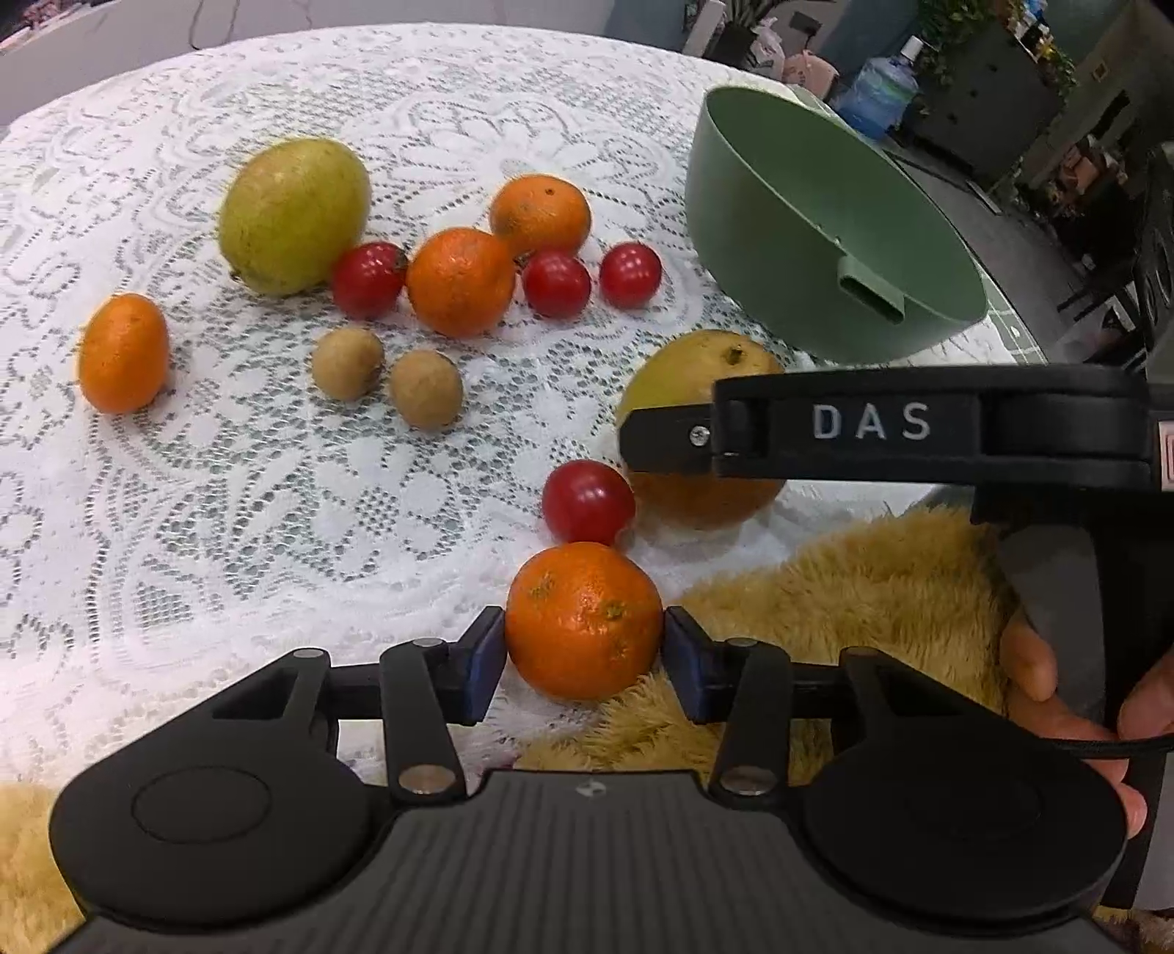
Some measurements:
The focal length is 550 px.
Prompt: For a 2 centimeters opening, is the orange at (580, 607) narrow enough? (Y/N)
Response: N

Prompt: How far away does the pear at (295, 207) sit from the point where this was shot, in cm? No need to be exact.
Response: 16

